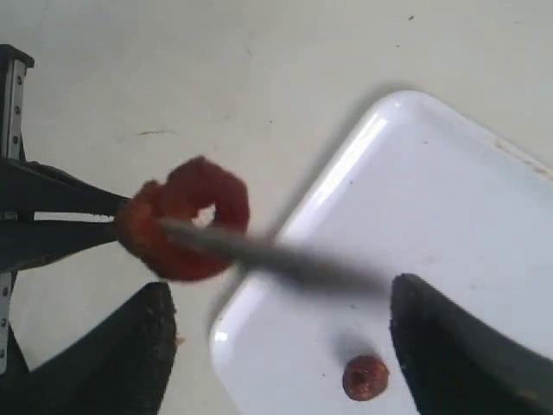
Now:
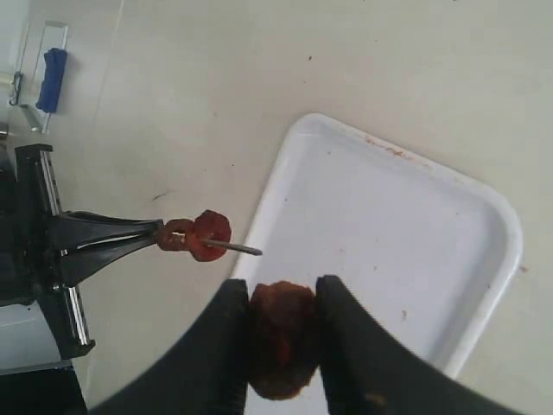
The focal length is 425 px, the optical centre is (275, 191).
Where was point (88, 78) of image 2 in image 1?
out of view
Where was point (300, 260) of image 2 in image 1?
[367, 258]
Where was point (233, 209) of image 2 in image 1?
[269, 176]
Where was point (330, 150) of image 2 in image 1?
[431, 140]
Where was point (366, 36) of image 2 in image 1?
[506, 13]
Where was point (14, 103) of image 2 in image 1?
out of view
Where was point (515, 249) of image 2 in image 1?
out of view
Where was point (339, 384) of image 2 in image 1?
on the gripper
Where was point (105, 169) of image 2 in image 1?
[58, 79]
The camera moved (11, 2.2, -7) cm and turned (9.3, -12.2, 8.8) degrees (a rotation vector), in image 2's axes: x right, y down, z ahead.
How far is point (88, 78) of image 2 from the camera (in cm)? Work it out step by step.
Same point in image 1: out of view, so can't triangulate
Depth ≈ 89.5 cm
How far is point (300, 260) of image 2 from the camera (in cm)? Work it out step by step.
Same point in image 1: (367, 258)
Lens distortion: small
Without the rotation = (367, 258) rotated by (-9.3, 12.2, -8.8) degrees = (490, 315)
Shift in x = 490 - 300 = 190 px
Pixels from centre = 490 - 275 = 215 px
Depth = (focal length × move right - pixels from centre × move ahead) / shift = (425 × 11 - 215 × (-7)) / 190 = (4675 - (-1505)) / 190 = 6180 / 190 = 32.5 cm
